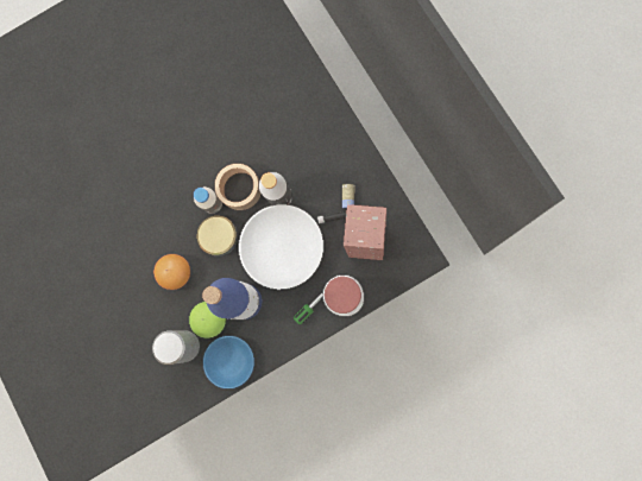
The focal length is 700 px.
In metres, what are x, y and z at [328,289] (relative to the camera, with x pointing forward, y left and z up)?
(1.397, -0.015, -0.096)

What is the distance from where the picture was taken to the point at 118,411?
1.507 meters

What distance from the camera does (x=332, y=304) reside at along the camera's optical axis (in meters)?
1.393

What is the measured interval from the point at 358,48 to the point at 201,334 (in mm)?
1054

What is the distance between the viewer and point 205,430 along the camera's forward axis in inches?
82.20

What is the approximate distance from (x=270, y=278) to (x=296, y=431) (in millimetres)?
741

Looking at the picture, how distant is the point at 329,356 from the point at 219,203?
2.449 ft

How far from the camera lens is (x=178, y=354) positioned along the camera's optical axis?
1.389 metres

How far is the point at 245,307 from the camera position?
1345 millimetres

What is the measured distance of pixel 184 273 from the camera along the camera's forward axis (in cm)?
147.9

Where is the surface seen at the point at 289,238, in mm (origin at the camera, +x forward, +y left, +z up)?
(1519, 68, 5)

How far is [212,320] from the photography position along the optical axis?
1448 millimetres

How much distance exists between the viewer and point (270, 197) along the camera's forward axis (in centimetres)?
141.6

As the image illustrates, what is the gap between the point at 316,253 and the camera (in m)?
1.489

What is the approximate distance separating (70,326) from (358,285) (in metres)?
0.643

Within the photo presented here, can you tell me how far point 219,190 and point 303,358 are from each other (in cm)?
76.2

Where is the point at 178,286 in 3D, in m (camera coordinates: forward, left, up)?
(1.487, 0.300, -0.098)
